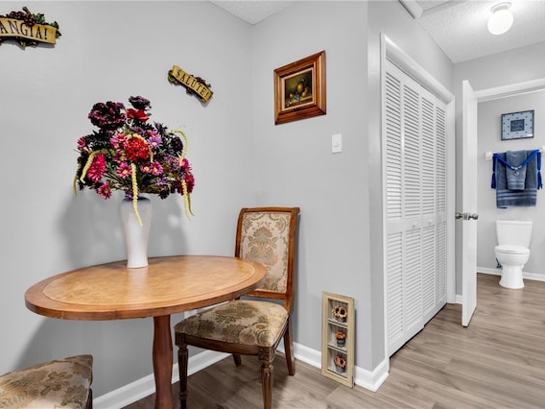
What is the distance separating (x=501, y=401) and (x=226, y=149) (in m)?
2.19

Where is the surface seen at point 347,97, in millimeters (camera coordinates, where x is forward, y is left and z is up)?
(1829, -452, 640)

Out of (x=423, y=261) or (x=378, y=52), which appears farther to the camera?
(x=423, y=261)

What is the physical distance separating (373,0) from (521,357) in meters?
2.48

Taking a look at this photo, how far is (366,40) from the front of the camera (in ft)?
5.67

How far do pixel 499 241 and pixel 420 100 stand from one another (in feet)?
9.46

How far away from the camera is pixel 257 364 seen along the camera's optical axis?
2061mm

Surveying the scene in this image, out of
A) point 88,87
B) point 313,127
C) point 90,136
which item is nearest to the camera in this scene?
point 90,136

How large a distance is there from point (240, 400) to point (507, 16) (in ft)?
9.95

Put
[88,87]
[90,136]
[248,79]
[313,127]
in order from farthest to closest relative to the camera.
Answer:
[248,79] → [313,127] → [88,87] → [90,136]

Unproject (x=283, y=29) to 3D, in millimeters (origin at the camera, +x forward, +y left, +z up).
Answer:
(2175, -80, 1233)

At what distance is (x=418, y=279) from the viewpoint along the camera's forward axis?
95.8 inches

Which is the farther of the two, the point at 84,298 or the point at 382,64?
the point at 382,64

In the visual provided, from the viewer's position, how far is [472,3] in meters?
2.16

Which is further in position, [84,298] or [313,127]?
[313,127]

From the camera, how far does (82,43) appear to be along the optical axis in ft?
5.15

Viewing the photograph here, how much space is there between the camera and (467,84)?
2.48 meters

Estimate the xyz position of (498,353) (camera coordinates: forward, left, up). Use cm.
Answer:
(207, -156, -103)

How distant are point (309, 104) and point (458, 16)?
1.46m

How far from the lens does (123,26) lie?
1.71 m

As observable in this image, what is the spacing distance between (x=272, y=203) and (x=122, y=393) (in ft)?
4.68

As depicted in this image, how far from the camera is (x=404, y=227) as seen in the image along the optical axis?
220 centimetres

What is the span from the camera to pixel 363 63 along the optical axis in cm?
175
